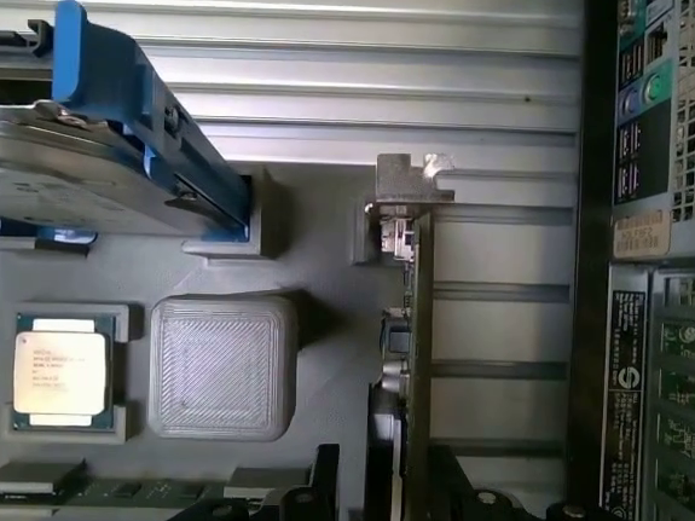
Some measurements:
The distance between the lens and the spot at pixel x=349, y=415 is 22.9 cm.
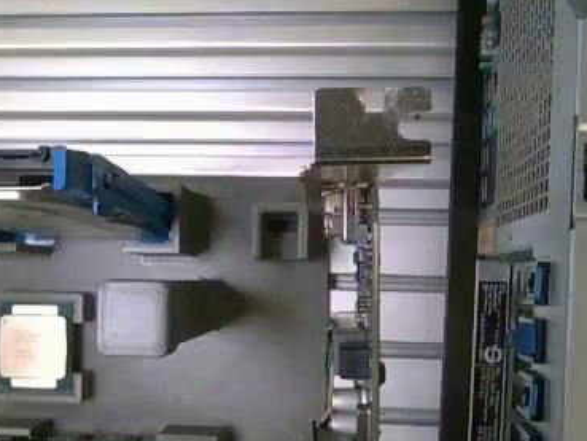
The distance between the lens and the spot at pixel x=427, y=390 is 35.8 cm.
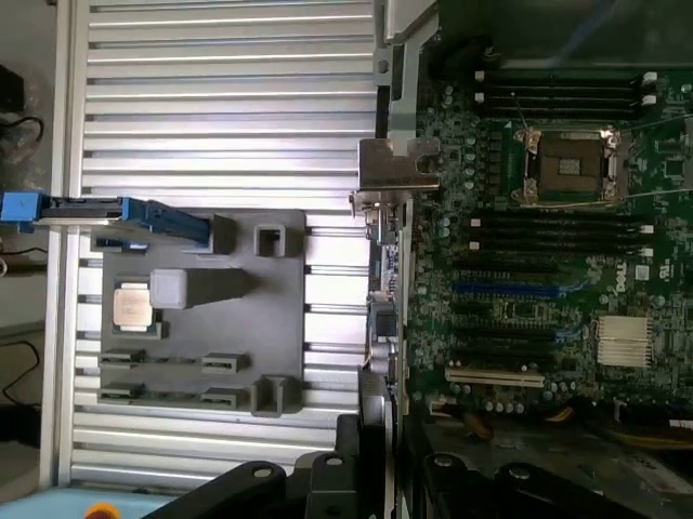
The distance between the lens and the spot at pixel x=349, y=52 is 43.2 cm.
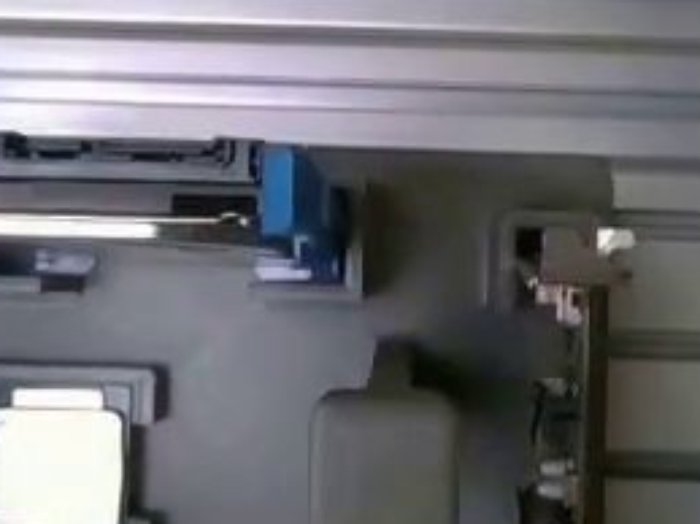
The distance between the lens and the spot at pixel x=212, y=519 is 34.5 cm.
